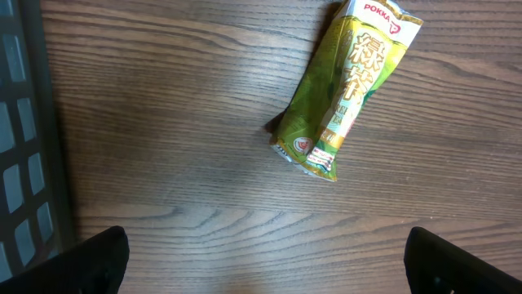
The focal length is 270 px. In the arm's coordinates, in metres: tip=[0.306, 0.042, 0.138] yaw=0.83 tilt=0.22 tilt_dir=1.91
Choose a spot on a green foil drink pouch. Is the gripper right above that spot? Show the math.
Green foil drink pouch: pixel (373, 28)
Going straight down, the gripper lands at: (244, 142)
Gap right in the image ≈ 0.083 m
Gap up in the image ≈ 0.089 m
Image right, in the arm's axes = (cos(yaw), sin(yaw)) = (cos(0.83), sin(0.83)) = (0.675, 0.738)
Image up, in the arm's axes = (-sin(yaw), cos(yaw)) = (-0.738, 0.675)
Move = gap right × image right + gap up × image up = 0.083 × (0.675, 0.738) + 0.089 × (-0.738, 0.675) = (-0.010, 0.121) m
New position = tip + move = (0.306, 0.042) + (-0.010, 0.121) = (0.296, 0.163) m
Distance to move = √((-0.010)² + 0.121²) = 0.121 m
Lined up (within 0.02 m)? 0.121 ≥ 0.02, so no
